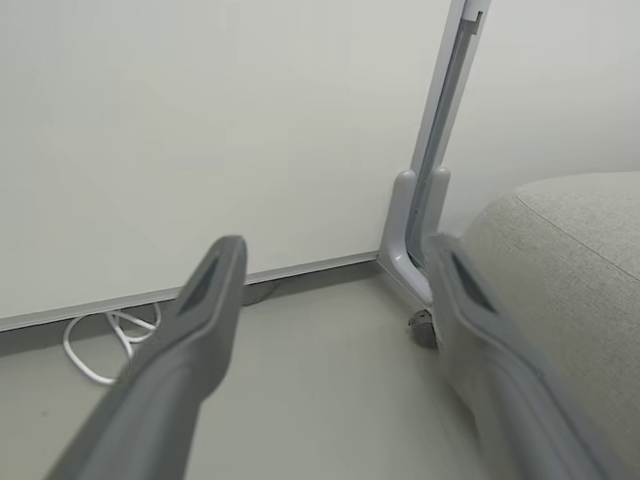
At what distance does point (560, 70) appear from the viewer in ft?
2.668

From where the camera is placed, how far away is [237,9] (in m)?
0.542

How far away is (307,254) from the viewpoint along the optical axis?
797 millimetres

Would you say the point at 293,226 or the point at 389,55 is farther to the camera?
the point at 293,226

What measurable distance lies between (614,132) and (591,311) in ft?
2.419

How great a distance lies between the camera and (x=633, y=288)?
40.5 centimetres

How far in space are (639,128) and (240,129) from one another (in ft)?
3.006

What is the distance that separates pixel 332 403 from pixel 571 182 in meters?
0.430

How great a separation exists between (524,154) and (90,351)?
817mm

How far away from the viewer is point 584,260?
0.447 meters

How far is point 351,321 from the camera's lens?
81.8 centimetres

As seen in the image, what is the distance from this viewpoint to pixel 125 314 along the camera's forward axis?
2.467 ft

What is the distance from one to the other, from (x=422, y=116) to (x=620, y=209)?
0.345m

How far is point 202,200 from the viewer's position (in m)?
0.657

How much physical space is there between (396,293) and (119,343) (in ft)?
1.560

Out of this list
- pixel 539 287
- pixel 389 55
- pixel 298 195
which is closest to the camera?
pixel 539 287

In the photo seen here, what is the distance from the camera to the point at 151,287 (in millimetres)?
698

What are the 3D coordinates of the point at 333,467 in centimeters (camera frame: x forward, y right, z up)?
(59.3, 1.7, -27.8)

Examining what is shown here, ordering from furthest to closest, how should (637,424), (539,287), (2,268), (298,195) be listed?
(298,195) > (2,268) > (539,287) > (637,424)

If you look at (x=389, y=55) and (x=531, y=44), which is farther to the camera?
(x=531, y=44)

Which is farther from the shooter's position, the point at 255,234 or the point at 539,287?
the point at 255,234

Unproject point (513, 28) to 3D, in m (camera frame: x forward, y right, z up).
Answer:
(0.722, 0.310, 0.338)

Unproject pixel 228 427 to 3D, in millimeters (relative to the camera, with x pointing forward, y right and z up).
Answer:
(624, -115, -239)
